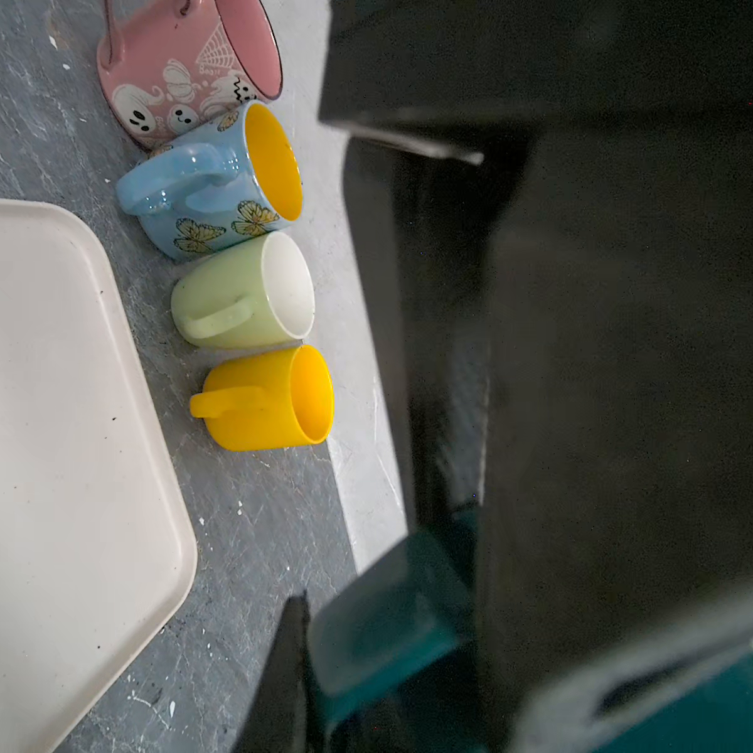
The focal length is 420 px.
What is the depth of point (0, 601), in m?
0.218
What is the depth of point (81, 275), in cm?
28.5
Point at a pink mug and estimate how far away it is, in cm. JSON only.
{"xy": [190, 58], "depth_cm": 29.0}
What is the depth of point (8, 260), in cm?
24.5
